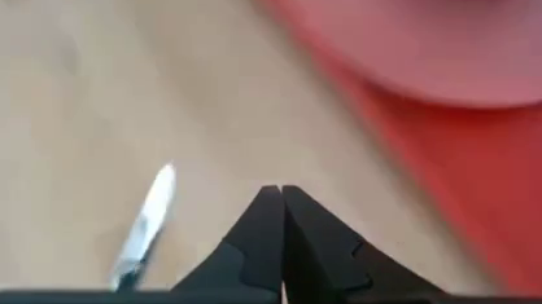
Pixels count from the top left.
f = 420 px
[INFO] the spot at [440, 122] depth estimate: 26 cm
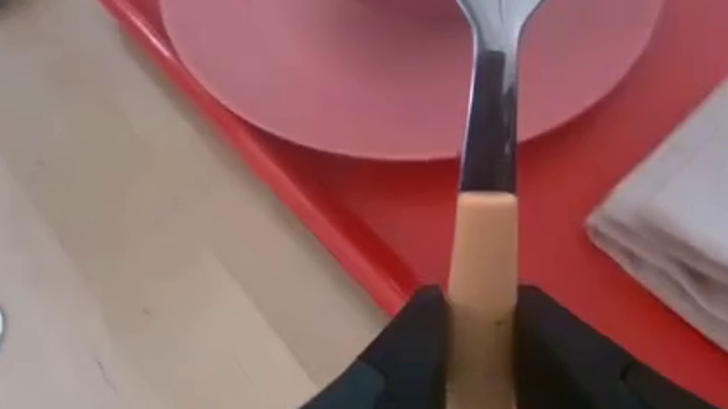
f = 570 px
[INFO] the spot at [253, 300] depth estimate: 23 cm
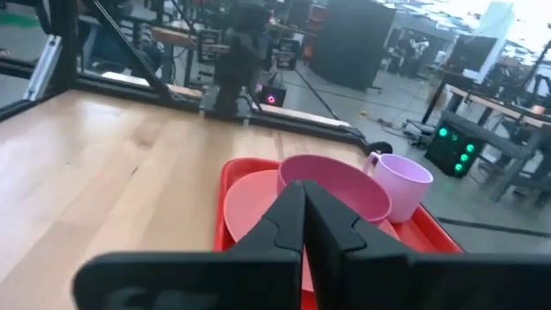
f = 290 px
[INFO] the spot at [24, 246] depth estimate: 27 cm
